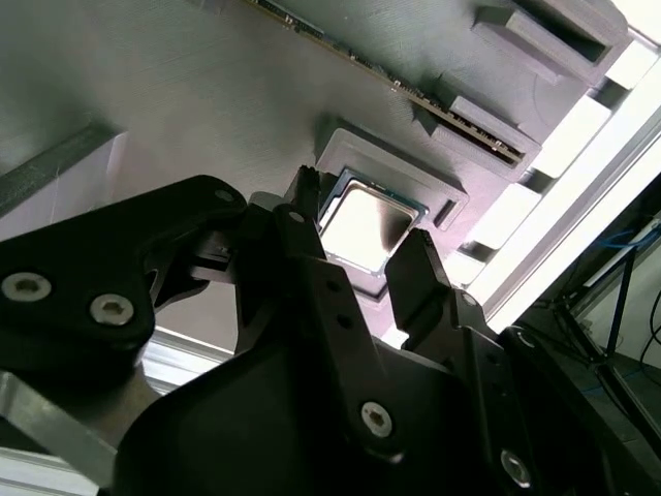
[request] I need to know: is the spot at pixel (658,291) nearer the camera than the cpu near (369,220) is?
[A] Yes
[B] No
[reply] B
[request] If you measured from the camera, how much farther would the spot at pixel (321,153) be than the spot at pixel (397,464)?
[A] 0.178 m
[B] 0.086 m
[reply] B
[request] the depth at the spot at pixel (256,16)?
[A] 0.069 m
[B] 0.132 m
[C] 0.036 m
[D] 0.019 m
[reply] B
[request] what depth is the spot at pixel (372,151) at
[A] 0.146 m
[B] 0.253 m
[reply] A
[request] Distance from the cpu near (369,220) to the spot at pixel (321,153)?
[A] 0.310 m
[B] 0.145 m
[C] 0.032 m
[D] 0.068 m
[reply] C
